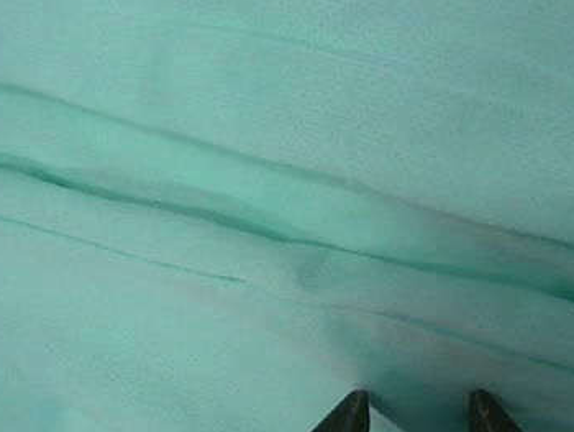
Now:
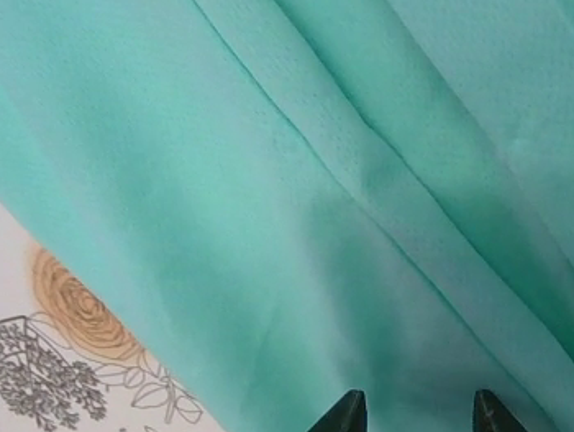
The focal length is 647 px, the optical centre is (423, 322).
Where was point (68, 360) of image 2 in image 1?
out of view
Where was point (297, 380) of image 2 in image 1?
out of view
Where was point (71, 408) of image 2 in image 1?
out of view
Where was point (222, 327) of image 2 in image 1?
out of view
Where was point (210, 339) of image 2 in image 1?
out of view
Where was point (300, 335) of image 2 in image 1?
out of view
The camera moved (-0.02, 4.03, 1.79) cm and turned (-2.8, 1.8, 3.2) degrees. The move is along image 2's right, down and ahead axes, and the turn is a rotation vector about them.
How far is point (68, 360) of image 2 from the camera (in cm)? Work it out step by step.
In image 1: out of view, so can't triangulate
Estimated depth ≈ 20.1 cm
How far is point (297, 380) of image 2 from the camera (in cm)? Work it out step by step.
In image 1: out of view, so can't triangulate
Estimated depth ≈ 16.8 cm
